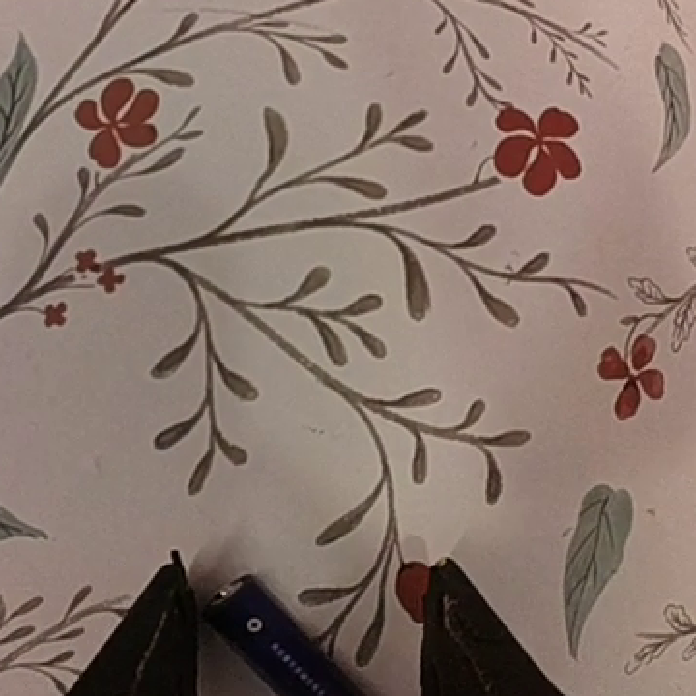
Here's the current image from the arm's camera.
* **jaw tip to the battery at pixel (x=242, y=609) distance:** 1 centimetre
